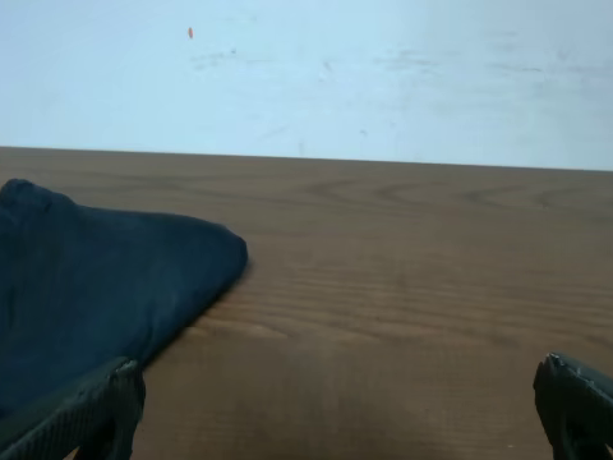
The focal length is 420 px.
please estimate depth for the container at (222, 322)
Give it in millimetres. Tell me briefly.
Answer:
The camera can't see the container from here.
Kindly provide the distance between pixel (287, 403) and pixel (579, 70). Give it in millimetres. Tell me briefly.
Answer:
Straight line: 546 mm.
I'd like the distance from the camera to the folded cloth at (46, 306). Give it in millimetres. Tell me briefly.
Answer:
312 mm.
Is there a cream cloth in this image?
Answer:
no
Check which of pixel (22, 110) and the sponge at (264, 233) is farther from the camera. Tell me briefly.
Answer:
There isn't a sponge in this view.
